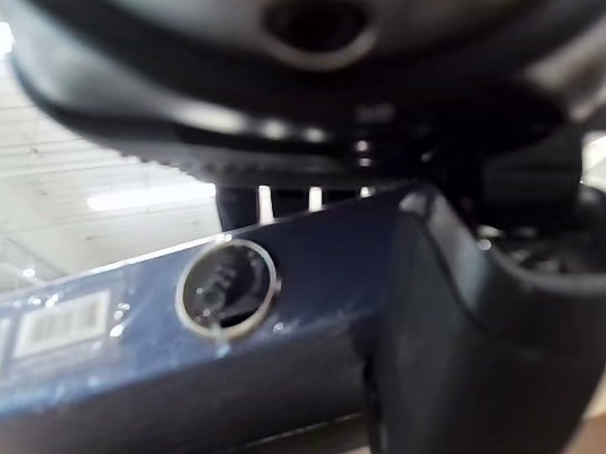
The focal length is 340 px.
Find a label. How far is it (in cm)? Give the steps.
Position in the image: (70, 322)
Endpoints: (17, 337), (107, 312)
Span in pixels = √((107 - 17)² + (337 - 312)²) = 93 px
Actual span ≈ 2.0 cm
Distance from the camera = focal length · actual span / span in pixels = 340 · 2.0 / 93 = 7.3 cm
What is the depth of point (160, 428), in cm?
9.0
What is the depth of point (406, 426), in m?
0.06
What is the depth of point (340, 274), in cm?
7.2
